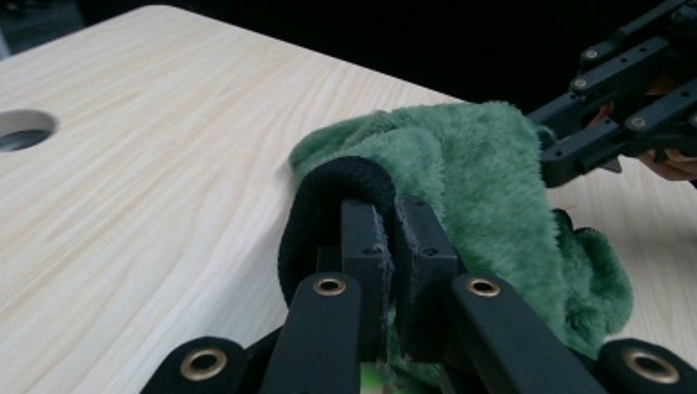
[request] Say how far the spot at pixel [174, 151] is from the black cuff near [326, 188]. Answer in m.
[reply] 0.202 meters
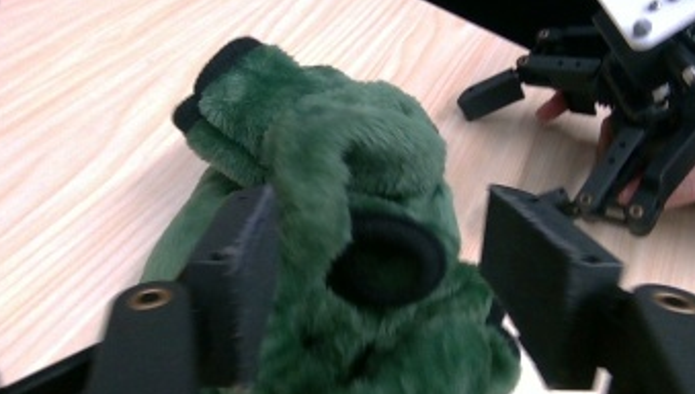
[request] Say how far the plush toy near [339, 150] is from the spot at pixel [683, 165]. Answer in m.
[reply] 0.177 meters
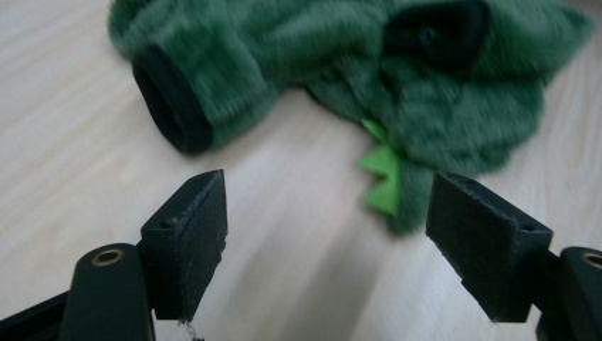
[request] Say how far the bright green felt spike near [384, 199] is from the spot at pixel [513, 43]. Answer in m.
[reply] 0.080 meters
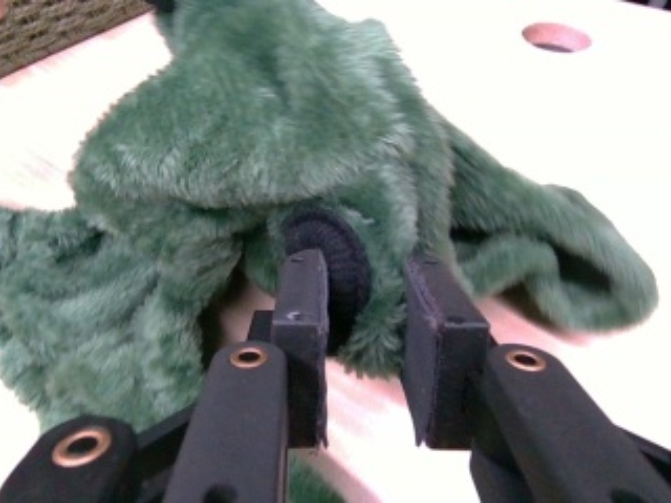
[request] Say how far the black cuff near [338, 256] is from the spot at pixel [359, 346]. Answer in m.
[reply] 0.022 meters
